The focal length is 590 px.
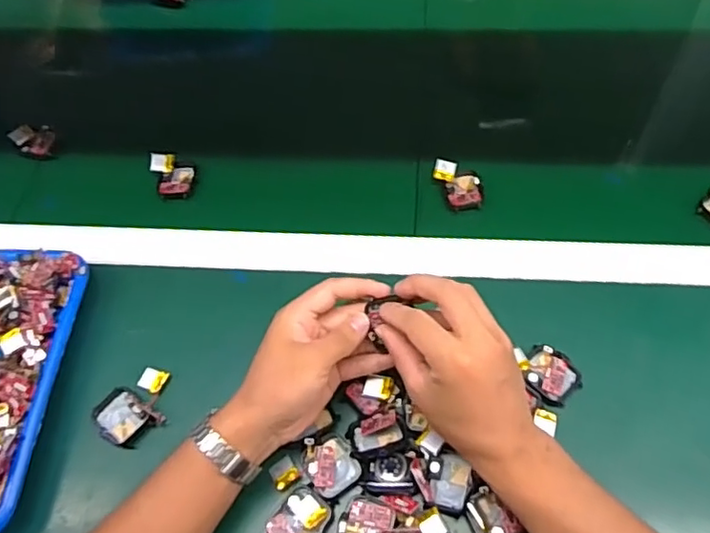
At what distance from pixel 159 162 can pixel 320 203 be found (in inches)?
6.65

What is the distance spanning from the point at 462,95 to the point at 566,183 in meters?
0.72

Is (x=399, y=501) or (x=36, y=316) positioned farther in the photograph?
(x=36, y=316)

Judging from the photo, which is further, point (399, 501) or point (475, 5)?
point (475, 5)

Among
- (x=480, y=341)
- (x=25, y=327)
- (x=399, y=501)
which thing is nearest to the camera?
(x=480, y=341)

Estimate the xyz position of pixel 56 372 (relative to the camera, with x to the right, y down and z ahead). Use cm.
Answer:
(-24.1, 8.6, 48.6)

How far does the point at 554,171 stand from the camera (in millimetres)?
560

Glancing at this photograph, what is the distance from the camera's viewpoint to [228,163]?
1.991 feet

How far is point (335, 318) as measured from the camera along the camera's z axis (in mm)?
447

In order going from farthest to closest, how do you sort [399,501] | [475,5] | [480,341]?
1. [475,5]
2. [399,501]
3. [480,341]

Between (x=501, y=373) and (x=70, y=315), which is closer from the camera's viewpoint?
(x=501, y=373)

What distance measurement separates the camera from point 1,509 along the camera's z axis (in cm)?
43.3

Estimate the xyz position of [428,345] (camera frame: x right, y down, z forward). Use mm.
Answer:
(48, 51, 374)

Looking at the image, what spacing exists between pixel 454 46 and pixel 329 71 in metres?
0.29

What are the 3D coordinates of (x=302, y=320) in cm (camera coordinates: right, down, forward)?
(-3.7, 4.0, 42.7)

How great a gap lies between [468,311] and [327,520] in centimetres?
18.9

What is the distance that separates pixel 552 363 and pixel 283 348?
0.708 feet

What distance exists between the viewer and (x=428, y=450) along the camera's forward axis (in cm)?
43.6

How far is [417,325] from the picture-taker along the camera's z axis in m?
0.38

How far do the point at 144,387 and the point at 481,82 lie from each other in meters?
0.94

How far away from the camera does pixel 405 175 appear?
0.60 metres

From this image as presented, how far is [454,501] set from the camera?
420 millimetres

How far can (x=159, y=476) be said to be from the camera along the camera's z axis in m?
0.40
